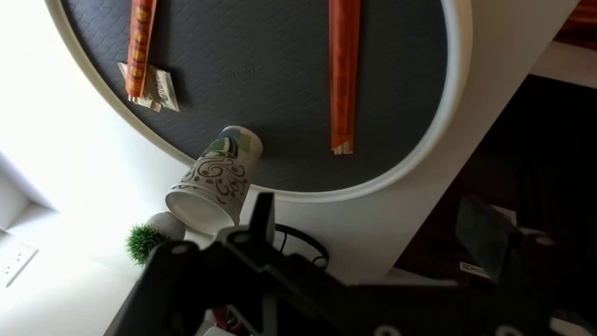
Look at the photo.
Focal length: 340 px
spatial distance the point at (423,146) to the point at (73,265) (centimetres)	105.0
spatial distance the point at (463,102) to the point at (299,220) (centimetres)	35.9
spatial distance the point at (333,169) to the point at (94,180) (centimetres)	57.0
the point at (73,265) camera range (centimetres)	99.1
the point at (463,102) depth (from camera) (centimetres)	34.6
